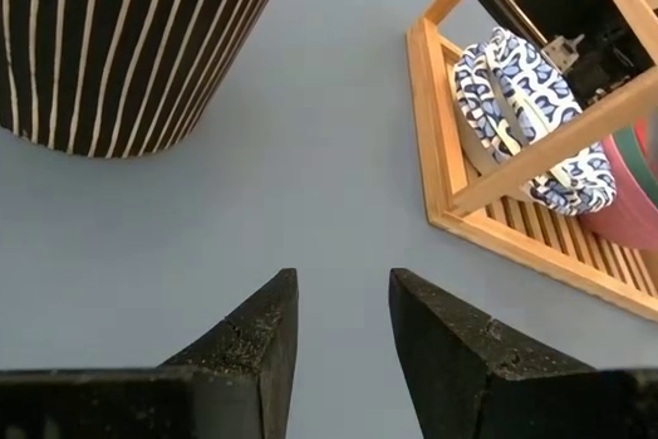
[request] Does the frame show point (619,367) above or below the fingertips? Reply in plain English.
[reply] Point (619,367) appears below the fingertips in the frame.
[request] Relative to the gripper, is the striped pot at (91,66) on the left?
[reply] Yes
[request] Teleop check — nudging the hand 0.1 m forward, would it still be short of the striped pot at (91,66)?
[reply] No
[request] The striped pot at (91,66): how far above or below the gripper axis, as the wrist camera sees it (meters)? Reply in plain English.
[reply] According to the wrist camera, the striped pot at (91,66) sits relative to the claw's center line at 0.057 m up.
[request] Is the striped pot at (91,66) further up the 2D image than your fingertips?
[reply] Yes.
